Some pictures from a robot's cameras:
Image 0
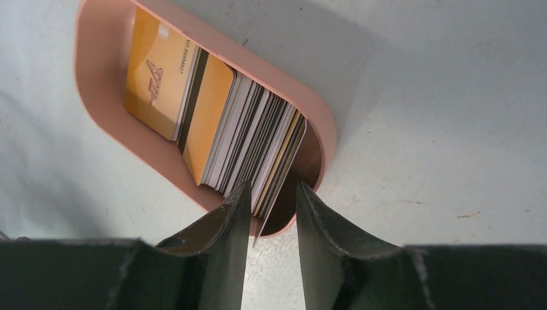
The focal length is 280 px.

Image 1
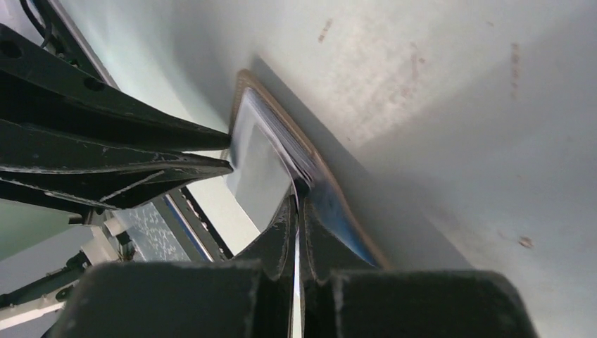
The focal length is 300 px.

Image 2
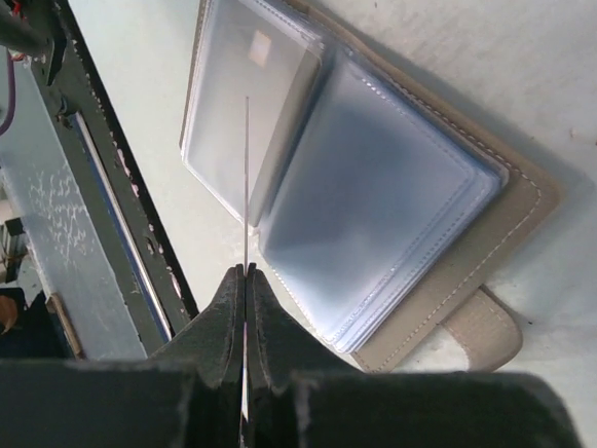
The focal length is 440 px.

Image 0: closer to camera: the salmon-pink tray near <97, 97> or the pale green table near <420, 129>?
the pale green table
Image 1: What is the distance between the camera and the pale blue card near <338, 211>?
5.6 inches
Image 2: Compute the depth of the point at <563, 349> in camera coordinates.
5.2 inches
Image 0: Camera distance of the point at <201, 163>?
7.6 inches
